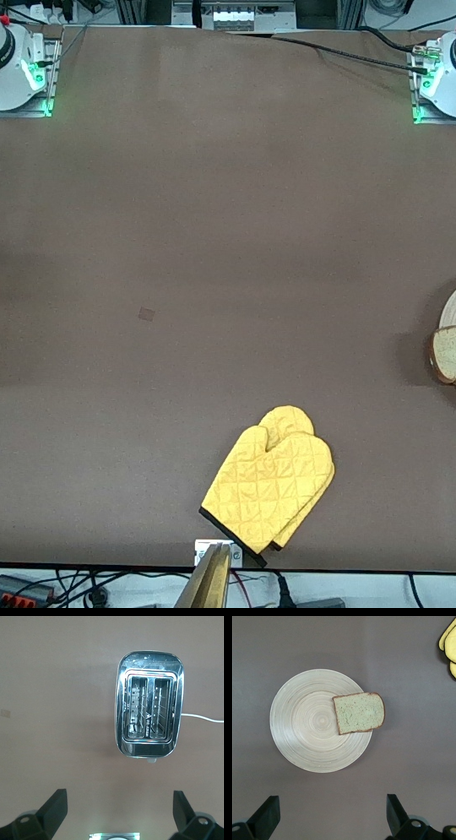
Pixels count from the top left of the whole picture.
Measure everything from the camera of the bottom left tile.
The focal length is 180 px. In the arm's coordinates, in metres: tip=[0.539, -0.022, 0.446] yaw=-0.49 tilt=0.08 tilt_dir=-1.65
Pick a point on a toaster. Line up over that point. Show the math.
Toaster: at (150, 705)
Where the gripper would land: (124, 731)
Error right in the picture ~ 0.062 m
Error up in the picture ~ 0.062 m
Picture right, in the arm's axes = (cos(yaw), sin(yaw)) = (cos(-0.49), sin(-0.49)) = (0.882, -0.471)
Picture up, in the arm's axes = (-sin(yaw), cos(yaw)) = (0.471, 0.882)
Move = error right * picture right + error up * picture up = 0.062 * (0.882, -0.471) + 0.062 * (0.471, 0.882) = (0.084, 0.025) m
Goal = tip + move = (0.539, -0.022) + (0.084, 0.025) = (0.623, 0.003) m
Length of the move = sqrt(0.084**2 + 0.025**2) = 0.088 m
Lined up before the move (within 0.02 m)? 0.088 >= 0.02, so no
